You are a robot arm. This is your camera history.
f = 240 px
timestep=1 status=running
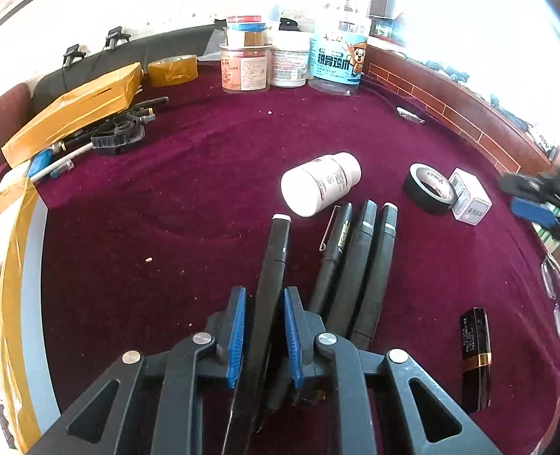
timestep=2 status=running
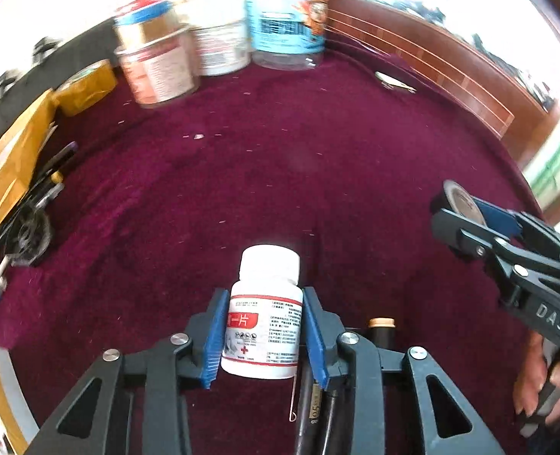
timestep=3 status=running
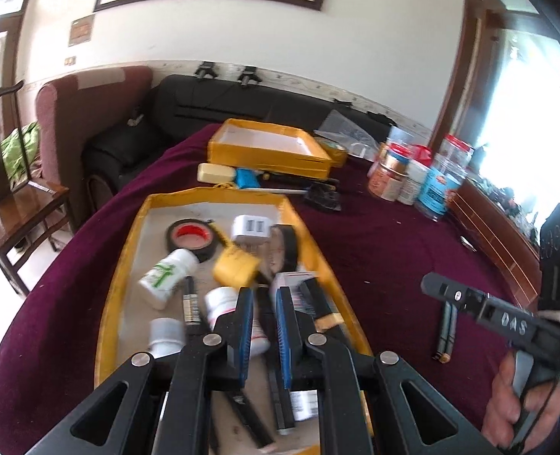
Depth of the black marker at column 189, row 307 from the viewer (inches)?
7 inches.
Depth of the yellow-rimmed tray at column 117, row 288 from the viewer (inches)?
That's 6 inches.
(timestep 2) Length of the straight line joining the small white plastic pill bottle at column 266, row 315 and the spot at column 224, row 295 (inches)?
Somewhere around 1 inch.
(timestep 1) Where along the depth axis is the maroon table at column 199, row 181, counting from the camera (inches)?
Its depth is about 7 inches.
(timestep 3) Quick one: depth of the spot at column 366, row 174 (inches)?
About 25 inches from the camera.
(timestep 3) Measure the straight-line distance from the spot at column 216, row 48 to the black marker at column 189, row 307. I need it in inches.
Looks like 70 inches.
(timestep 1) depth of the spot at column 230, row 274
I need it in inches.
That's 5 inches.
